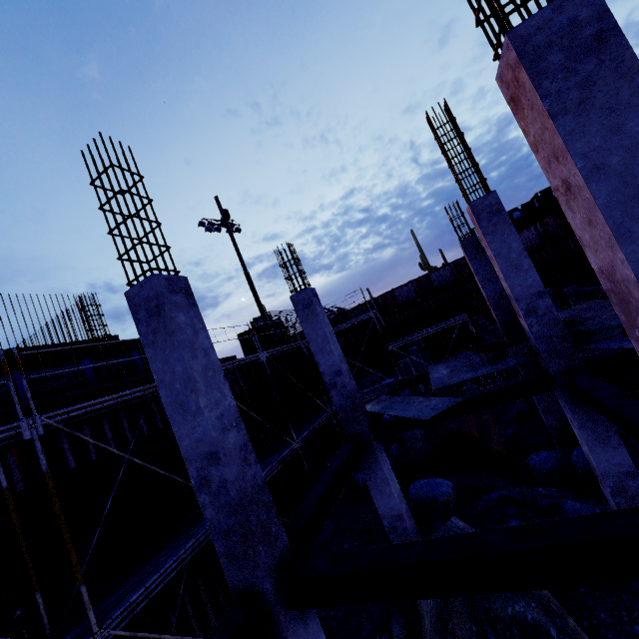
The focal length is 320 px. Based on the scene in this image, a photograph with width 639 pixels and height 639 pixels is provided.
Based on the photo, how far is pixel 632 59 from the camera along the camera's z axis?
234cm

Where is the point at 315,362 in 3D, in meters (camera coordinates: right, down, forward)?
(-0.30, 2.90, 21.36)

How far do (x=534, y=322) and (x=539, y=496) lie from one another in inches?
234

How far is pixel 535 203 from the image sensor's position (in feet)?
107

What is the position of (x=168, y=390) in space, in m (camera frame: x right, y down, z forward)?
(-1.99, 0.94, 4.21)

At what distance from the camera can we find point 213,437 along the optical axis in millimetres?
3980

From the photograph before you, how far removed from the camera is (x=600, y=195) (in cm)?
245

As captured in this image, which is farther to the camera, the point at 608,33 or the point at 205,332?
the point at 205,332

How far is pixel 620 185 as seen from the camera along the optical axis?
2.41 meters

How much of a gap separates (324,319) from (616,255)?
273 inches

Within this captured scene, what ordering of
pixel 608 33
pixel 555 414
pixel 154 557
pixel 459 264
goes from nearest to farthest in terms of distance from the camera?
1. pixel 608 33
2. pixel 154 557
3. pixel 555 414
4. pixel 459 264

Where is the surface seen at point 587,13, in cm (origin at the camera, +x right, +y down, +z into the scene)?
(203, -232, 242)

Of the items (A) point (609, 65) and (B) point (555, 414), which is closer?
(A) point (609, 65)

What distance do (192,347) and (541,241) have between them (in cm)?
3441

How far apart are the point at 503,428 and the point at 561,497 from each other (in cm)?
782

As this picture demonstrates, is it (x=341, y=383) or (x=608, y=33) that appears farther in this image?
(x=341, y=383)

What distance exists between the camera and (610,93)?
2396 mm

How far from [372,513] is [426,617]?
5.67m

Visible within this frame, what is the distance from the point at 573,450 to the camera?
1096 centimetres

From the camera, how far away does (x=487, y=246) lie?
23.7ft

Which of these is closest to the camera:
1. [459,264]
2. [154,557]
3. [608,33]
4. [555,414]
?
[608,33]

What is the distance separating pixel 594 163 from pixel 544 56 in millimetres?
946

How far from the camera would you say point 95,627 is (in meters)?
5.54
